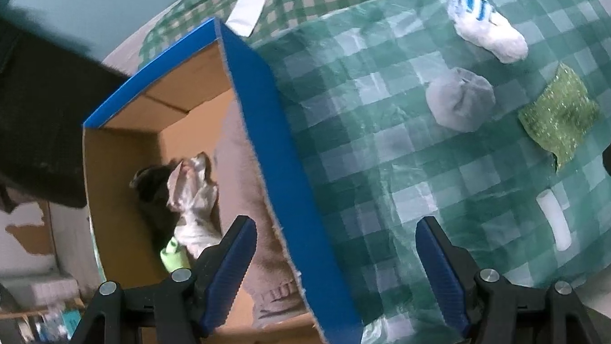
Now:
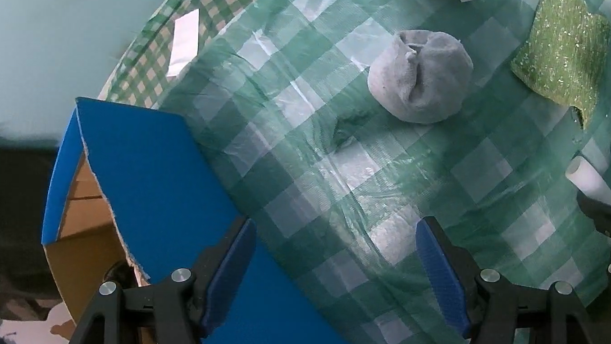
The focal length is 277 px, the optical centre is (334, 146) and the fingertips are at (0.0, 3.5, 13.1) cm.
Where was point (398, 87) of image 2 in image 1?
[449, 100]
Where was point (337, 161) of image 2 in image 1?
[387, 137]
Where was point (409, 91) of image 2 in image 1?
[454, 104]
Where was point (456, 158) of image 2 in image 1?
[466, 160]
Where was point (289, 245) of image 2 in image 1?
[329, 186]
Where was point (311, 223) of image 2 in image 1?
[353, 175]
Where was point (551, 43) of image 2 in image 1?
[550, 108]
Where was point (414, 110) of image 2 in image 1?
[454, 117]
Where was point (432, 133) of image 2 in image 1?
[455, 138]
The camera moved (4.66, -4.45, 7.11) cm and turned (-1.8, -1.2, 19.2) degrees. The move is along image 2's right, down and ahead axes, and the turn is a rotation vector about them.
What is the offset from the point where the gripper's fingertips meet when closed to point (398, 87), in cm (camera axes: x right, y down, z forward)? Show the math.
Same point in image 1: (449, 100)
Lens distortion: too large to triangulate
Estimated depth ≈ 13.9 cm
Right of the camera ≈ 3.3 cm
Down from the camera ≈ -3.1 cm
From the fingertips = (right, down, depth) − fingertips = (3.3, -3.1, 13.9) − (0.0, 3.5, 13.1) = (3.3, -6.6, 0.8) cm
Would closing now pinch that exact spot? no
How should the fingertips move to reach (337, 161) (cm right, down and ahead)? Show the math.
Same point in image 1: (387, 137)
Lens distortion: small
Corrected for the turn = (387, 137) rotated by (1.8, 1.2, -19.2) degrees = (386, 110)
Disparity in y = 110 − 161 = -51 px
Pixels from centre = 110 − 146 = -36 px
Depth = (focal length × move down − pixels from centre × move ahead) ÷ disparity = (277 × (-4.45) − (-36) × 7.11) ÷ (-51) = (-1232.65 − (-255.96)) ÷ (-51) = -976.69 ÷ (-51) = 19.2 cm
Right of the camera = (x − centre x) × depth ÷ focal length = (337 − 334) × 19.2 ÷ 277 = 0.2 cm
Down from the camera = (y − centre y) × depth ÷ focal length = (161 − 146) × 19.2 ÷ 277 = 1.0 cm
From the fingertips = (right, down, depth) − fingertips = (0.2, 1.0, 19.2) − (0.0, 3.5, 13.1) = (0.2, -2.5, 6.1) cm
Would closing now pinch that exact spot? no
